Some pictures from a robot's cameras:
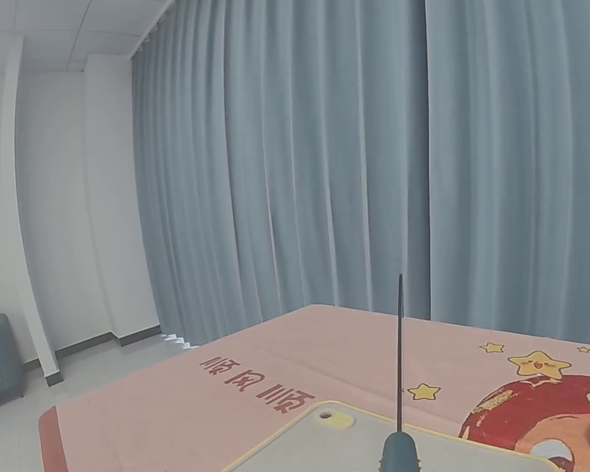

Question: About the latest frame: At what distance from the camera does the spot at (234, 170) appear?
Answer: 73.5 inches.

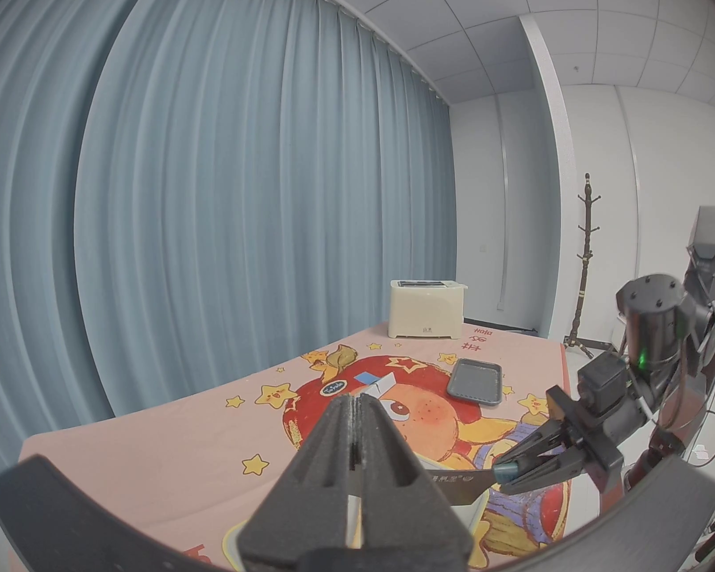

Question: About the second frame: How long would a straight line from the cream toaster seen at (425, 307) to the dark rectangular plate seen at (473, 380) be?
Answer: 10.3 inches.

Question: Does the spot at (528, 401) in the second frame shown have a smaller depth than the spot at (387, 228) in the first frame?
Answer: Yep.

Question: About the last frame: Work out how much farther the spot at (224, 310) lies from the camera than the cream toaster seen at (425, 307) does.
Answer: 8.1 inches.

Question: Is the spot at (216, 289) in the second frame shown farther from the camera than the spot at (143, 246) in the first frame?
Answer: Nope.

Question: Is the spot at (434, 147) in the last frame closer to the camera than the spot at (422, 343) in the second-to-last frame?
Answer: Nope.

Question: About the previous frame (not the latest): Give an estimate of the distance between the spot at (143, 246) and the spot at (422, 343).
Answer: 123.0 inches.

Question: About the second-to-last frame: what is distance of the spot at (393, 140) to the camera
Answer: 42.8 inches.

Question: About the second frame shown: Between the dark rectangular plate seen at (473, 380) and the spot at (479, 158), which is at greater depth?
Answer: The spot at (479, 158).

